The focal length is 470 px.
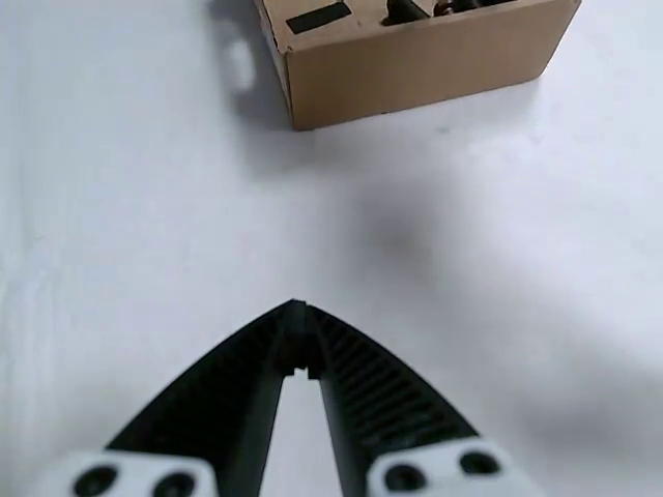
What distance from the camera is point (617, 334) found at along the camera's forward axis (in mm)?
245

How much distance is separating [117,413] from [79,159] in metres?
0.164

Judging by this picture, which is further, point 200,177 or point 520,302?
point 200,177

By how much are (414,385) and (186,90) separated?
0.292 meters

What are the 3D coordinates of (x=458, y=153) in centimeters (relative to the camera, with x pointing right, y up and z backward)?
(8.2, 6.1, -30.2)

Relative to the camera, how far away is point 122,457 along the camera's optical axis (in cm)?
7.5

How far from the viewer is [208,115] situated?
0.316m

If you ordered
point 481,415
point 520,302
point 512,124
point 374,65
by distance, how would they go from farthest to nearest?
point 512,124, point 374,65, point 520,302, point 481,415

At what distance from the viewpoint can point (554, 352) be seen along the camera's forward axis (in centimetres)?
24.0

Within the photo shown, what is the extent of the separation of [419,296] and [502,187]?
0.305 feet

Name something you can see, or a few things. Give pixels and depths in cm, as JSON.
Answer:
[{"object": "box", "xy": [413, 61], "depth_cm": 28.4}]

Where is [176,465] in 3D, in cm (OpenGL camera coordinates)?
(-2.4, -3.4, -7.3)

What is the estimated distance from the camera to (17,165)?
29.4cm

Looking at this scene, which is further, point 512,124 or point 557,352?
point 512,124

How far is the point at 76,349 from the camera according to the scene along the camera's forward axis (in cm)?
23.8

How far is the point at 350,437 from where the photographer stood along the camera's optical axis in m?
0.086

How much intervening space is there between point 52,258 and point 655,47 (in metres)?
0.442

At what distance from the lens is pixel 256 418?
9.4 centimetres
